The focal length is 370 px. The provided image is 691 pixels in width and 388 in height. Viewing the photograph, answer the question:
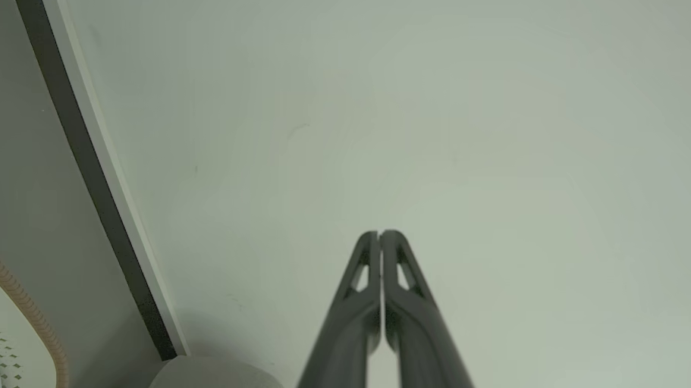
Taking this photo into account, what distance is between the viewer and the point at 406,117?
55.2cm

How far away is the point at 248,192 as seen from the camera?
636 millimetres

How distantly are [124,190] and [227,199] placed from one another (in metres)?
0.174

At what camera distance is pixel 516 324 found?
72.0 cm

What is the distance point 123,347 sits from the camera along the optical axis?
28.93 inches

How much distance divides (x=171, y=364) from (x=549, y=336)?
2.470 ft

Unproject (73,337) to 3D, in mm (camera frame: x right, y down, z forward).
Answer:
(-450, 239, 620)

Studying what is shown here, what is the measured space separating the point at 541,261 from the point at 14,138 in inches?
33.40

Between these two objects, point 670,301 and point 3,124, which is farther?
point 670,301

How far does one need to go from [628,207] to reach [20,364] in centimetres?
87.2

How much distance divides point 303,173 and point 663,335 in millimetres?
803

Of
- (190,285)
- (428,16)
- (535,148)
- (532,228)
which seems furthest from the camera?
(190,285)

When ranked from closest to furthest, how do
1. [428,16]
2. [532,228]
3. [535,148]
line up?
[428,16] → [535,148] → [532,228]

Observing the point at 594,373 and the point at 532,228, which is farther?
the point at 594,373

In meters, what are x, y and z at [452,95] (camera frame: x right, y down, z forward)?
(0.155, -0.143, 0.530)

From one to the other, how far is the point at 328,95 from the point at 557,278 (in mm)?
531

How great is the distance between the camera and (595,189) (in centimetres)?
57.0

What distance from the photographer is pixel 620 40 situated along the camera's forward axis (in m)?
0.472

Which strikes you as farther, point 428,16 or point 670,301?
point 670,301

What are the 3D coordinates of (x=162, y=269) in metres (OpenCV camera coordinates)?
(-0.355, 0.148, 0.737)

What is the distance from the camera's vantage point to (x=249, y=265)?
71.1cm

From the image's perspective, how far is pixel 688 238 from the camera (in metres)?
0.587

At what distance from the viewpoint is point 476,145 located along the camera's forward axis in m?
0.560
